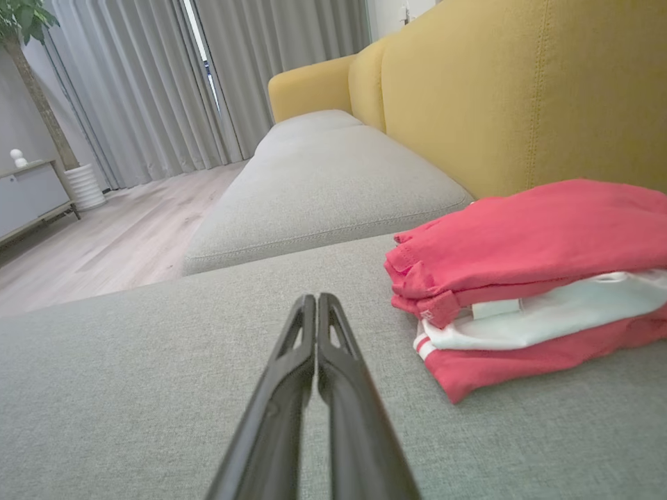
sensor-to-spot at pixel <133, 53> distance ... 10 ft.
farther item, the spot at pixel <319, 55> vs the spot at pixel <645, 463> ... The spot at pixel <319, 55>.
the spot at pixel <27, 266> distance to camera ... 6 ft.
